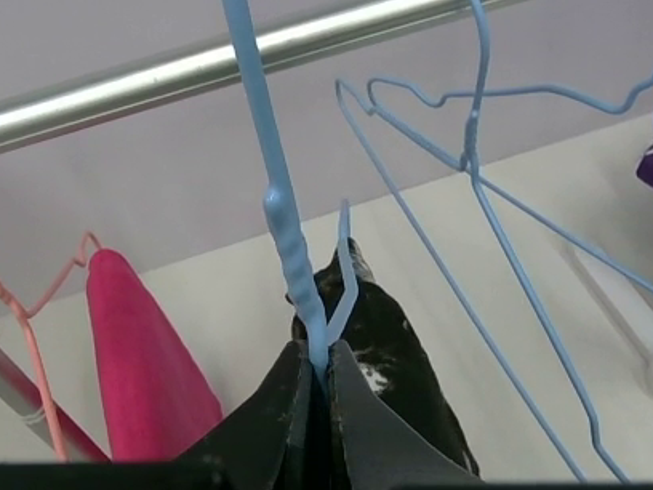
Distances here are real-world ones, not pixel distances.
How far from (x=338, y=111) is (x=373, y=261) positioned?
0.18 metres

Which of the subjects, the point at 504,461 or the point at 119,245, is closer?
the point at 504,461

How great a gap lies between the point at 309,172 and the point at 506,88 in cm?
25.4

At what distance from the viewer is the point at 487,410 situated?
24.32 inches

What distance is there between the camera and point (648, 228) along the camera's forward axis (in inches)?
28.60

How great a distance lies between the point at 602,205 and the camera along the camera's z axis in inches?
29.89

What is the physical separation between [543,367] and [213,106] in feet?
1.44

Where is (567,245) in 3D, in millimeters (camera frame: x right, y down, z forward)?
(277, 1, 723)

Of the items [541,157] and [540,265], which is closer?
[540,265]

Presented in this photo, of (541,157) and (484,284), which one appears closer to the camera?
(484,284)

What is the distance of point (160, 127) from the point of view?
67.2 centimetres

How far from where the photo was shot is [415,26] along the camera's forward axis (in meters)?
0.25

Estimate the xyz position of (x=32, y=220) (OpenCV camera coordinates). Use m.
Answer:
(-0.337, -0.028, 0.711)

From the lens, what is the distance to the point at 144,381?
0.41 metres

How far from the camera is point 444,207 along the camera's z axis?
2.628 feet

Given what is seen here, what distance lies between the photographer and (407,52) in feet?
2.25

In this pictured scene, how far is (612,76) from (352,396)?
2.625 feet

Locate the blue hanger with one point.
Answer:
(277, 180)
